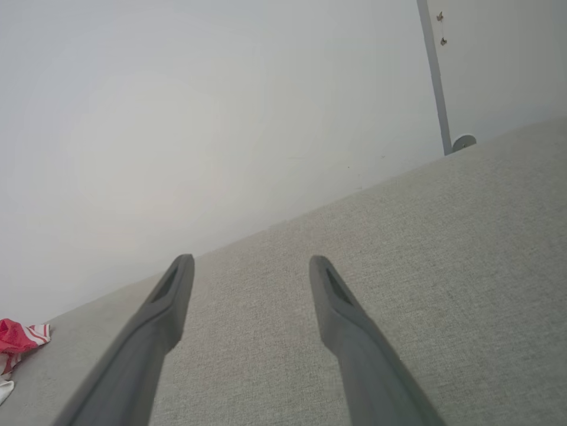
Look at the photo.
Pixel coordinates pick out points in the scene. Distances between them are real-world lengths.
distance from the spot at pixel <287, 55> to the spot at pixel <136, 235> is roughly 468 mm
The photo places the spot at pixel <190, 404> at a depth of 223 mm.
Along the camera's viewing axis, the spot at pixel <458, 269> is 239 mm out.
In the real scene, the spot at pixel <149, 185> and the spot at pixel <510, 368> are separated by 580 mm, point to point.
